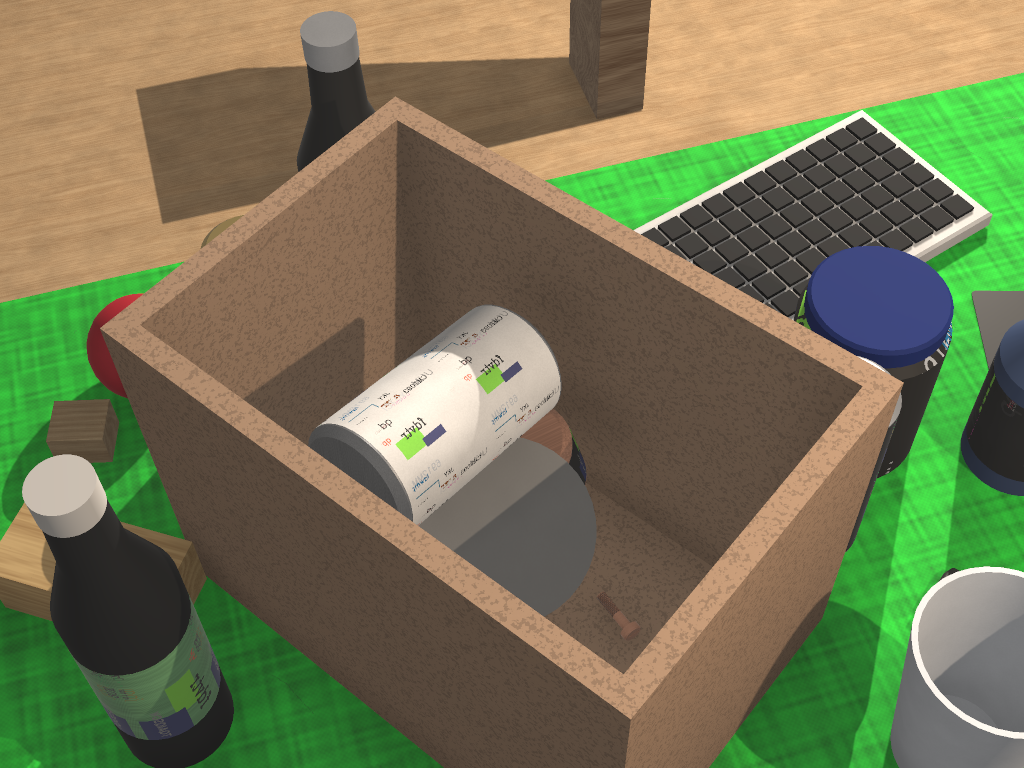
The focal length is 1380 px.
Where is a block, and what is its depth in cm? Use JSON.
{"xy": [83, 429], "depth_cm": 83.4}
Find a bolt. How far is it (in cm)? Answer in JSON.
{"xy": [619, 618], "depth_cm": 76.6}
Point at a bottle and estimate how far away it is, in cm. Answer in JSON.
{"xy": [128, 621], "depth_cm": 61.4}
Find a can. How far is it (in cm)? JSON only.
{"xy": [444, 411], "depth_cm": 64.3}
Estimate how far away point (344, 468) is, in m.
0.638
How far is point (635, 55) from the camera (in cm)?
225.4
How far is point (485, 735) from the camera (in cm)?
64.2
